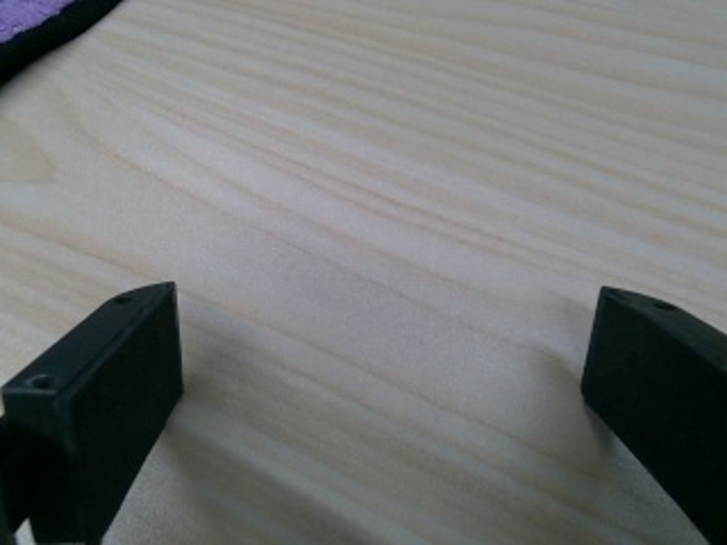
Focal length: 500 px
the point at (x=85, y=305) observed depth: 0.107m
viewer distance to the point at (x=548, y=334): 0.110m
depth excess of the point at (x=389, y=121) over the point at (x=137, y=505): 0.050m
camera-to-point at (x=500, y=196) distance: 0.127m
